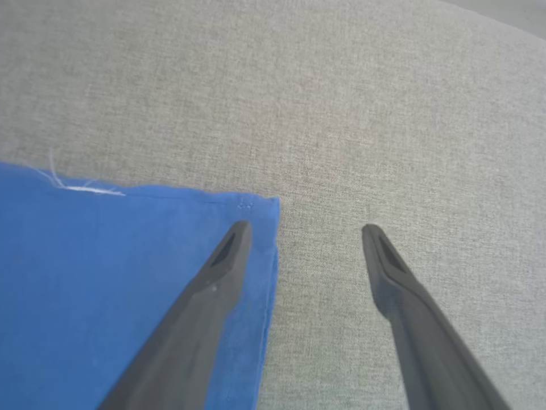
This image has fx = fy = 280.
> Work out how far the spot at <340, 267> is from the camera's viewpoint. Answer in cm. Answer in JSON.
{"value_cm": 14.8}
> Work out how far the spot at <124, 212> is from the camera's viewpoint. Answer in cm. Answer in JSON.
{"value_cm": 14.0}
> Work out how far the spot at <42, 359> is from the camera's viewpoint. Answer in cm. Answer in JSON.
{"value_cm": 12.8}
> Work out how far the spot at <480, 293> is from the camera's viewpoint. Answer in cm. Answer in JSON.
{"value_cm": 15.6}
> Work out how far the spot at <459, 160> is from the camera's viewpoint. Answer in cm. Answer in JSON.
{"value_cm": 16.9}
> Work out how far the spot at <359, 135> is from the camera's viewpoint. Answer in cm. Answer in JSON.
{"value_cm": 16.4}
